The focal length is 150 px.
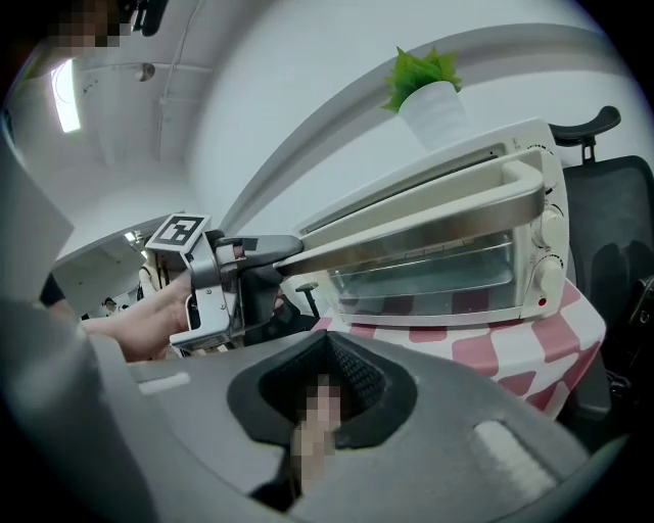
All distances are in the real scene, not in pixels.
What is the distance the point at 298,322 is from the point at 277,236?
102.8 centimetres

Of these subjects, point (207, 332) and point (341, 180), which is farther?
point (341, 180)

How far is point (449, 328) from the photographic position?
206 mm

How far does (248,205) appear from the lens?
1.27 m

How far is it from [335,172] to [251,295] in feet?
2.47

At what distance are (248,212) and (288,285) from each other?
0.77m

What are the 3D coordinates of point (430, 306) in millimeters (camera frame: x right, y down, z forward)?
(174, 82, 229)

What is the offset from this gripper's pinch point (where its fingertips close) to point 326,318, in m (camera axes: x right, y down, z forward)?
(0.000, 0.123, 0.333)

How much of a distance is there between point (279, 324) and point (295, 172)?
3.697ft

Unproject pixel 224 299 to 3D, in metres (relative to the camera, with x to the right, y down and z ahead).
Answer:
(-0.103, 0.040, 0.132)

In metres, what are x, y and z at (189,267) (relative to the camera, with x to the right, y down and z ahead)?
(-0.132, 0.008, 0.117)

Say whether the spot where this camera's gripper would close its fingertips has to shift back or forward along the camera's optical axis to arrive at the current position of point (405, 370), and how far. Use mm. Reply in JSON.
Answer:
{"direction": "back", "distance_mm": 51}

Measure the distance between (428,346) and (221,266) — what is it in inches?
12.21

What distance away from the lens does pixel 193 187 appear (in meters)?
1.71

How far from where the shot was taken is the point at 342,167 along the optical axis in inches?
27.71

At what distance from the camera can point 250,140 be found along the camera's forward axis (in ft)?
2.58

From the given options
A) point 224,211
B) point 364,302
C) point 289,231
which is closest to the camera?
point 364,302

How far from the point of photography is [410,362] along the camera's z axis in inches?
2.41

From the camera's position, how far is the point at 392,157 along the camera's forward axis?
0.57 meters

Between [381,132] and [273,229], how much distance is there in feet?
3.24

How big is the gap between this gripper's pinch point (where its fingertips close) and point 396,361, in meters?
0.06

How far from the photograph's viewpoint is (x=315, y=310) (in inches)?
40.51

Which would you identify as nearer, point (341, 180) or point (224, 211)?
point (341, 180)

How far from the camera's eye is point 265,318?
18.9 centimetres

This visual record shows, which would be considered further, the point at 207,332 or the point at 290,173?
the point at 290,173

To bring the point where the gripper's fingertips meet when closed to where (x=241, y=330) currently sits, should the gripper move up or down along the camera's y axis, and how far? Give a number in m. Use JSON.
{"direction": "down", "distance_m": 0.037}

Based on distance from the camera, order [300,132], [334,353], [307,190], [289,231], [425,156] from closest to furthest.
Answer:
[334,353] < [425,156] < [300,132] < [307,190] < [289,231]
